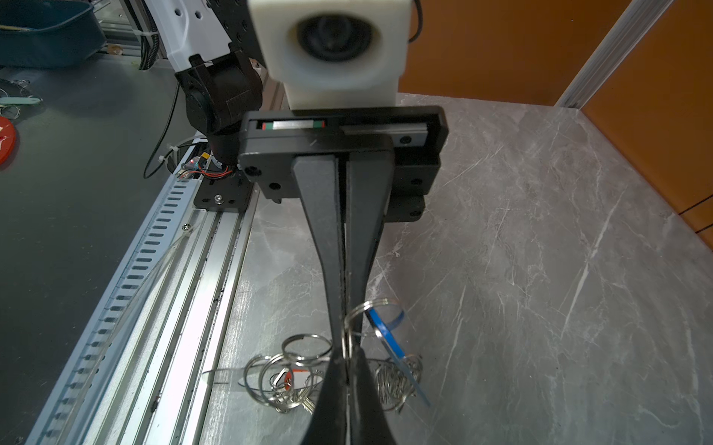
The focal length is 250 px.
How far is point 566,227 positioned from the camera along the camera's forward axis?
1.341 ft

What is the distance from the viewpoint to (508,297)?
0.328 meters

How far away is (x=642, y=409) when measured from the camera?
0.915ft

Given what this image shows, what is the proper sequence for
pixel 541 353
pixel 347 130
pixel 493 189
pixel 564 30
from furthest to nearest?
pixel 564 30 > pixel 493 189 > pixel 541 353 > pixel 347 130

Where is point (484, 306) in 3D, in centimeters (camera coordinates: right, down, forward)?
(15.6, 9.6, 31.8)

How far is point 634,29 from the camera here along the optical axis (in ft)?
1.799

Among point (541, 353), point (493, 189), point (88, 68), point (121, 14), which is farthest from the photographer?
point (121, 14)

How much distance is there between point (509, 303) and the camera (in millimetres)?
325

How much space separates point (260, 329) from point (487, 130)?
1.780 ft

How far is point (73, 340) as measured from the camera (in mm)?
242

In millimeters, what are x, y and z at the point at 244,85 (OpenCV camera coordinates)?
(-136, -157, 300)

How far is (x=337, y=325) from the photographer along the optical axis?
102 mm

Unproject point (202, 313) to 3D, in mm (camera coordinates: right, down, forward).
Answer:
(-167, 92, 271)

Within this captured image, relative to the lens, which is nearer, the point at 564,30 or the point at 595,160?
the point at 595,160

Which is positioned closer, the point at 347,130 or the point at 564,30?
the point at 347,130

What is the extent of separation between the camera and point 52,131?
38.4 centimetres

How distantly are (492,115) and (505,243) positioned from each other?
1.083 feet

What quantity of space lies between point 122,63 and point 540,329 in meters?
0.857

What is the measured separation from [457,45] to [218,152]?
55.8 cm

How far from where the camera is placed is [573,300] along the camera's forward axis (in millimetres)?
338

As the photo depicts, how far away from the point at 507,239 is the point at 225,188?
416 mm

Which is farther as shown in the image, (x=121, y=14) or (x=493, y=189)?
(x=121, y=14)

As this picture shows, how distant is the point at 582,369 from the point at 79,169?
690 mm
